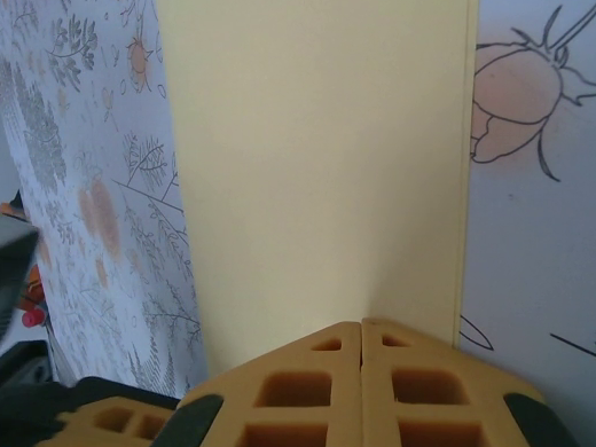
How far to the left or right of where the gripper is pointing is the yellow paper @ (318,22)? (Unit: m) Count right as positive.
-0.009
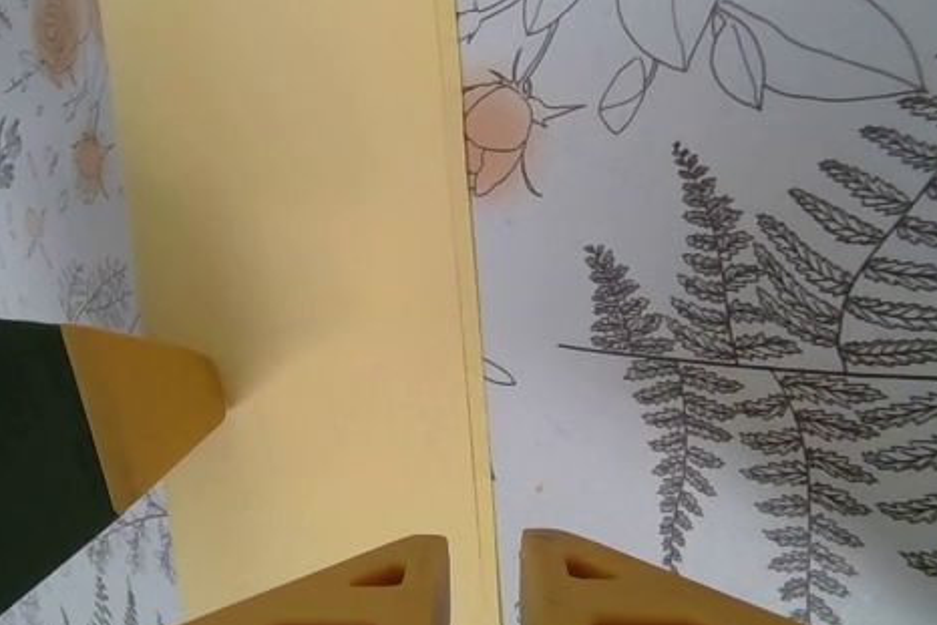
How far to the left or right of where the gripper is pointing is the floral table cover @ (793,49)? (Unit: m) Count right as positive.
+0.036
